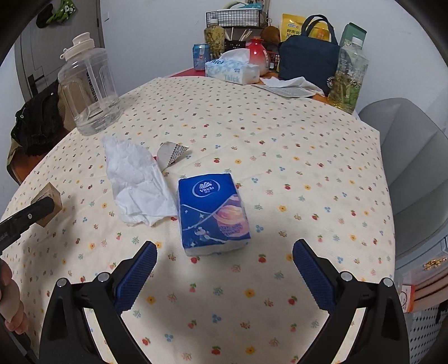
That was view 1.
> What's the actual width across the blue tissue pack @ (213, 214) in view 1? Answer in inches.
Roughly 2.2 inches.
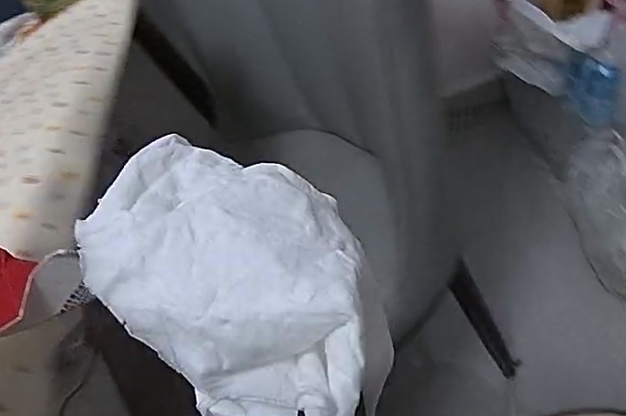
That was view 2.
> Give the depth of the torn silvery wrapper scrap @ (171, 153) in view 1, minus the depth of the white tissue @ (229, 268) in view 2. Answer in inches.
3.0 inches.
